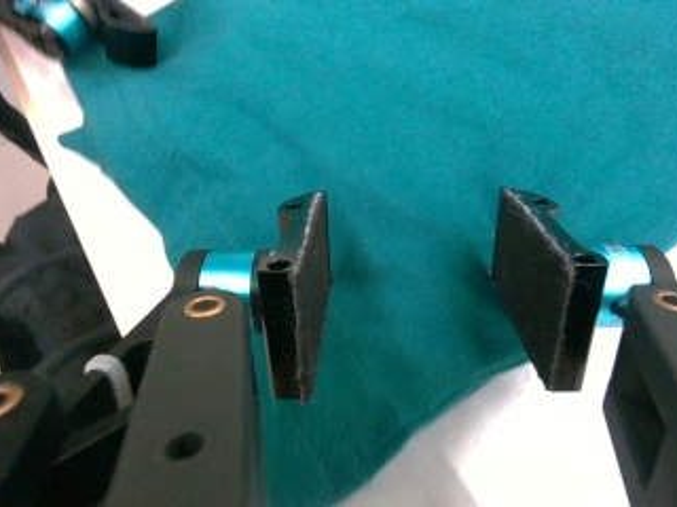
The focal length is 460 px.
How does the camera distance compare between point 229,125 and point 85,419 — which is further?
point 229,125

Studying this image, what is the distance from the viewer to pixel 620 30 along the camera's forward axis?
0.153 meters

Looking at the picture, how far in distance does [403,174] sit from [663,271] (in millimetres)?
83

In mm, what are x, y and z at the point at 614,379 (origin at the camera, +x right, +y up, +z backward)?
(46, -21, -73)

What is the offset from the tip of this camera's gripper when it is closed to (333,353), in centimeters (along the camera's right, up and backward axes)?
(-1.9, -2.0, -1.1)

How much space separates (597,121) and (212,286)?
0.132 meters

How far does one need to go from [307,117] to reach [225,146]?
0.101 feet

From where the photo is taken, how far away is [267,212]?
14.8 centimetres

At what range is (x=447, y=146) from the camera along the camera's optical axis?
0.488 ft

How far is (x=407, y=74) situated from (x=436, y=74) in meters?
0.011

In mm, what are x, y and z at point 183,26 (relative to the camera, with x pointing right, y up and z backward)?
(-66, 98, -203)

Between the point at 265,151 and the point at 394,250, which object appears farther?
the point at 265,151

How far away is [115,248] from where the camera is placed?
16.4 centimetres

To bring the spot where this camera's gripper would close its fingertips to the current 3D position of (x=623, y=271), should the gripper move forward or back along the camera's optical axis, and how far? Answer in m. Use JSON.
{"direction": "back", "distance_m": 0.033}

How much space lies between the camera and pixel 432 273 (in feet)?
0.418

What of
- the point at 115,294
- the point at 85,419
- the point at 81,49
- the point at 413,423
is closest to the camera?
the point at 85,419

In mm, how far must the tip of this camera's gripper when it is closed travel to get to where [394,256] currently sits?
21

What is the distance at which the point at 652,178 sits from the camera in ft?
0.427

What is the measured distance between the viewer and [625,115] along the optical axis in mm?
142

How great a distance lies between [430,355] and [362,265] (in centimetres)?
3.3

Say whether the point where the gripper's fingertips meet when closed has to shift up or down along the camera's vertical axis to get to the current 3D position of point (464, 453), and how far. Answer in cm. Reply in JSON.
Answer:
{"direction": "down", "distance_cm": 4.9}

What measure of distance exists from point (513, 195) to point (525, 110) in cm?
6.3

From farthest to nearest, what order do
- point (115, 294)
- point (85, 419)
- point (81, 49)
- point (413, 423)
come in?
point (81, 49) > point (115, 294) > point (413, 423) > point (85, 419)

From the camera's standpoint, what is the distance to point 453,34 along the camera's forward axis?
169 mm

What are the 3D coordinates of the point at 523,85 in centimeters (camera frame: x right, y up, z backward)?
(6.4, 5.9, -15.5)

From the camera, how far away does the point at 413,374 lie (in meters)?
0.115

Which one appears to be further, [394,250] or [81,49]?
[81,49]
